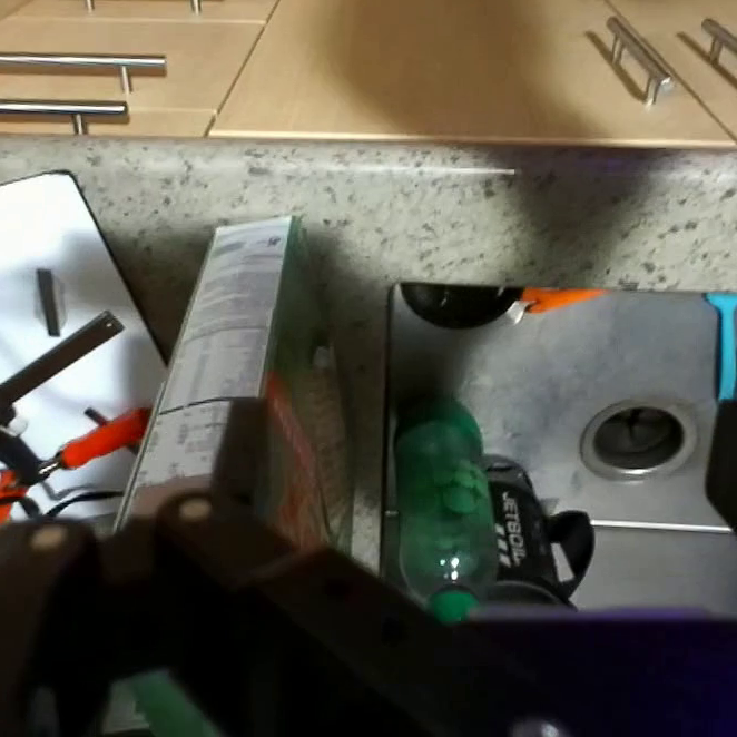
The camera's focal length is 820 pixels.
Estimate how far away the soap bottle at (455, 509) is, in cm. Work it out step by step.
Real size ≈ 8.0 cm
Edge pixels: (399, 513), (491, 507)
Size in the image = √((491 - 399)² + (513 - 507)²) = 92 px
Depth = focal length × real size / size in the image = 820 × 8.0 / 92 = 71.3 cm
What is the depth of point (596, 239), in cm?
54.0
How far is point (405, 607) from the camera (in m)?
0.089
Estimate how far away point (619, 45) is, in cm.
80.8
